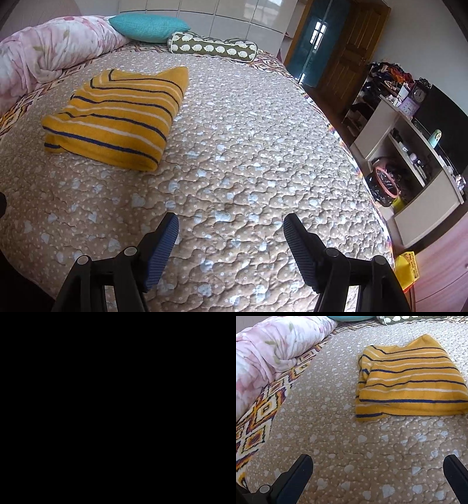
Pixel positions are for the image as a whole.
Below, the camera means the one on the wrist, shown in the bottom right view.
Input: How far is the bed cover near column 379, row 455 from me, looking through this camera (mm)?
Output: about 223mm
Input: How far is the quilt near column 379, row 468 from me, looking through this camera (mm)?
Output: about 208mm
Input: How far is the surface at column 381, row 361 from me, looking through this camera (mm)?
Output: about 321mm
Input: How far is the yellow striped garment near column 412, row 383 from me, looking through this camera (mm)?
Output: about 251mm
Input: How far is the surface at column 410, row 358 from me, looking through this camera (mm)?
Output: about 306mm
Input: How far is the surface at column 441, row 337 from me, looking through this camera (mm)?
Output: about 484mm
